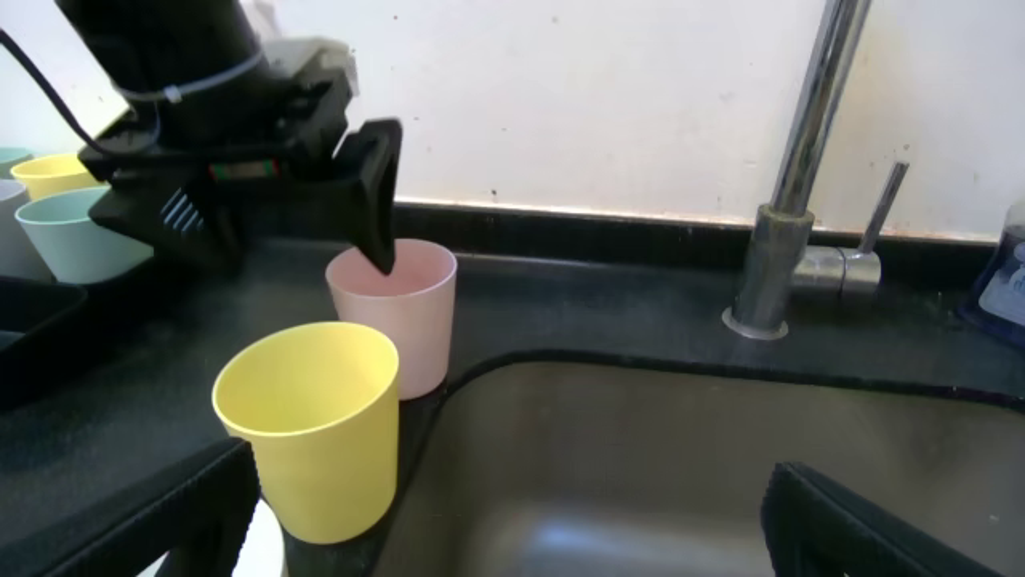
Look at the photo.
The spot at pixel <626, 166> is 9.2 centimeters above the counter.
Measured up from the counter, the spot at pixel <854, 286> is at 4.7 centimeters.
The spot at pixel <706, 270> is 0.0 centimeters above the counter.
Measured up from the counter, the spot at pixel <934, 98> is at 15.7 centimeters.
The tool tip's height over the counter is 14.9 centimeters.
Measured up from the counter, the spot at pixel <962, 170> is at 10.2 centimeters.
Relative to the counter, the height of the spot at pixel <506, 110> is 13.7 centimeters.
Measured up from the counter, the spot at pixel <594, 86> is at 15.9 centimeters.
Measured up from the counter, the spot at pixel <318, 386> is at 5.3 centimeters.
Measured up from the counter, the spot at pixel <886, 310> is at 0.0 centimeters.
